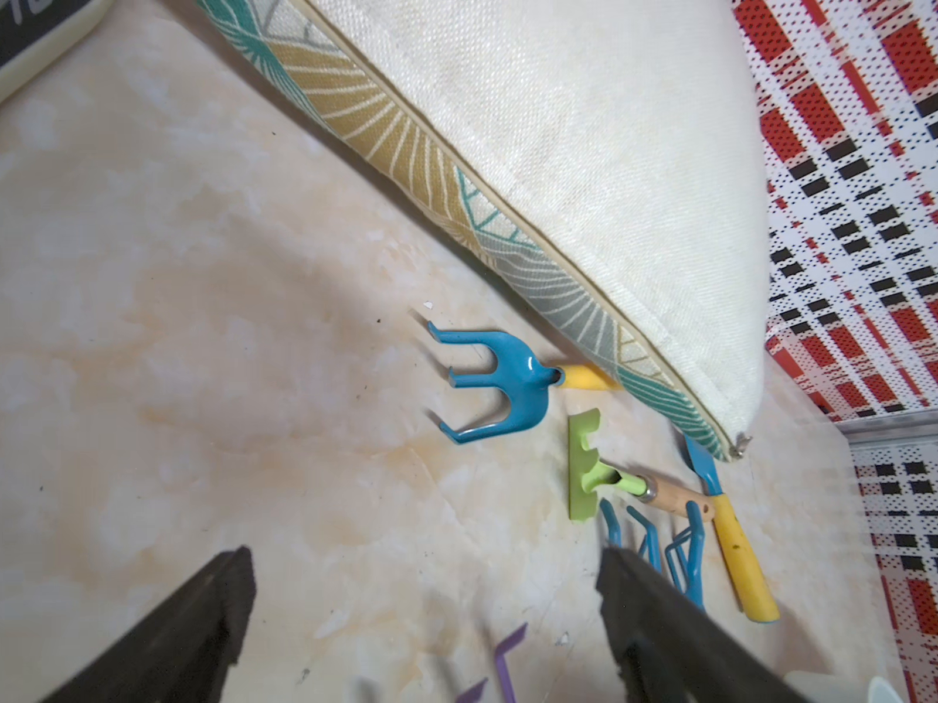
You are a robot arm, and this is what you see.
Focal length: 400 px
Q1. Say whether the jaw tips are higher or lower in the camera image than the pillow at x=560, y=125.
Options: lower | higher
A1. lower

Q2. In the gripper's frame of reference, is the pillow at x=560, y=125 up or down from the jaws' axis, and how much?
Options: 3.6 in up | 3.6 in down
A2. 3.6 in up

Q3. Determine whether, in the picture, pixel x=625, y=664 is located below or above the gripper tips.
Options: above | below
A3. below

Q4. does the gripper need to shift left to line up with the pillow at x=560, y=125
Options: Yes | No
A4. No

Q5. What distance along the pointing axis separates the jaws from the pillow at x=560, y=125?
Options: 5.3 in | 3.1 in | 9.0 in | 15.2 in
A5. 5.3 in

